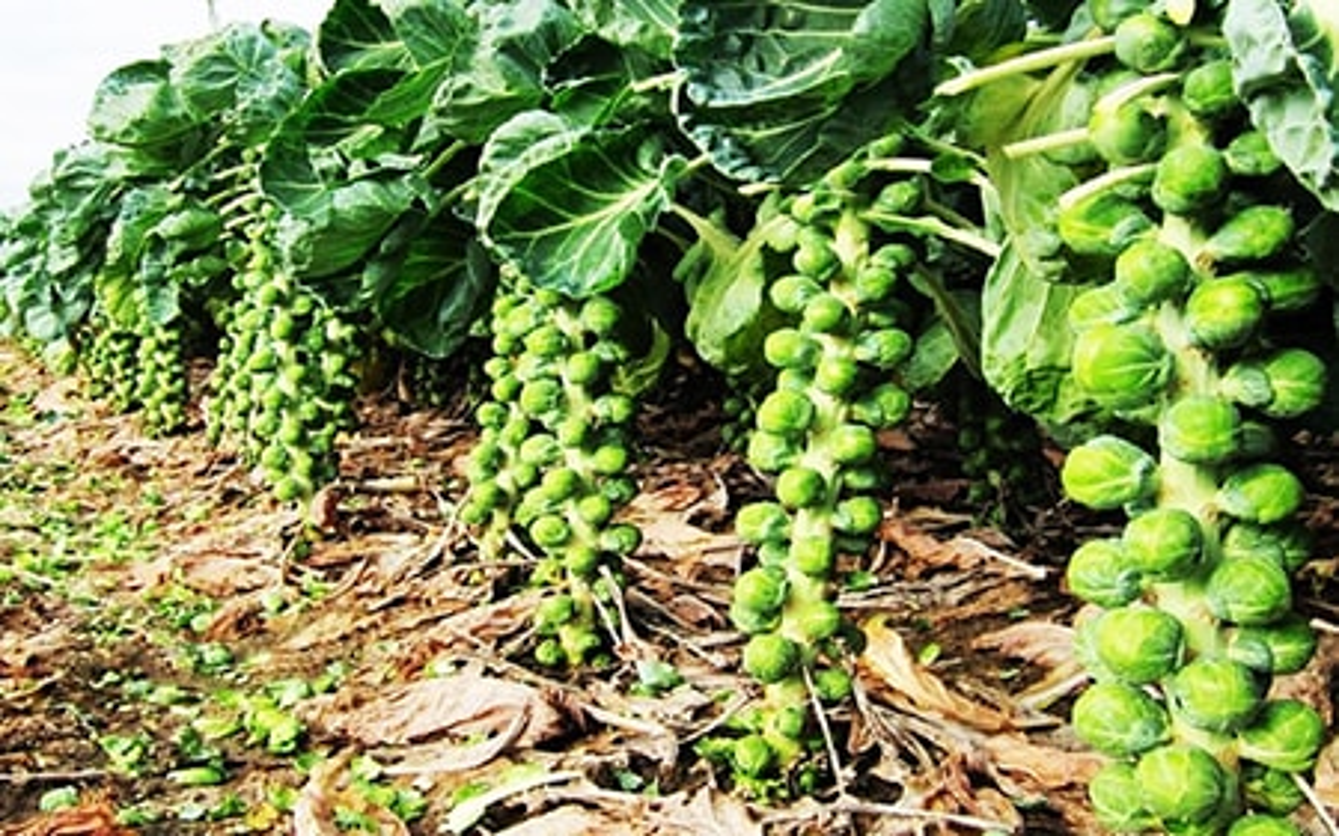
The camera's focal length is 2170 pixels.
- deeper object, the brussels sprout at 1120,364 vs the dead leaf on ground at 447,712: the dead leaf on ground
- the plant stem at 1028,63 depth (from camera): 942 mm
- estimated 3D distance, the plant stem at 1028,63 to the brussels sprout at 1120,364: 170 mm
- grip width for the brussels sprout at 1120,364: 32 mm
